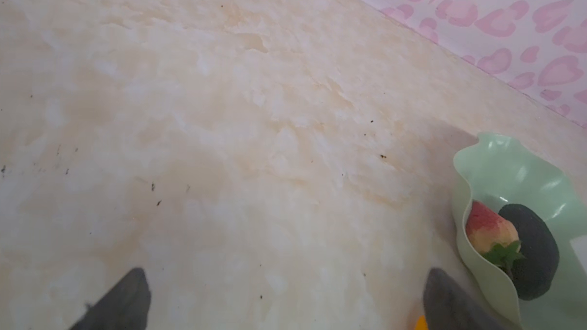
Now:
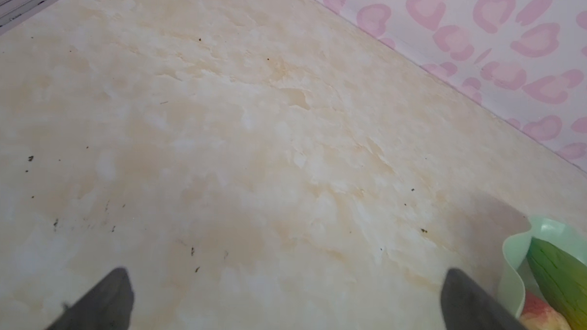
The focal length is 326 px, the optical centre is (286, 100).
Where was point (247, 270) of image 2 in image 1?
[210, 200]
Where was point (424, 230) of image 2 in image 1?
[383, 156]
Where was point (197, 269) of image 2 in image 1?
[159, 203]
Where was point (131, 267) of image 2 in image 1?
[89, 206]
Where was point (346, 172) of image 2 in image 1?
[306, 109]
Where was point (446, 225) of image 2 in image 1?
[404, 151]
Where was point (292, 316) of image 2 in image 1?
[257, 237]
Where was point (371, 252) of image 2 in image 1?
[333, 178]
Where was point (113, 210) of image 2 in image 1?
[65, 154]
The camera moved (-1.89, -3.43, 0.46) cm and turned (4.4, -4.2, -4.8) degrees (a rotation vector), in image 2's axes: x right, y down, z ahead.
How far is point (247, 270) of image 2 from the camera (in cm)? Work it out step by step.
In image 1: (210, 200)
Lens distortion: small, but non-square pixels can throw off triangulation
Depth by eye ≈ 26.1 cm
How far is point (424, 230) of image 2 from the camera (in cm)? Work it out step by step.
In image 1: (383, 156)
Lens distortion: small, but non-square pixels can throw off triangulation
Depth by eye ≈ 36.1 cm
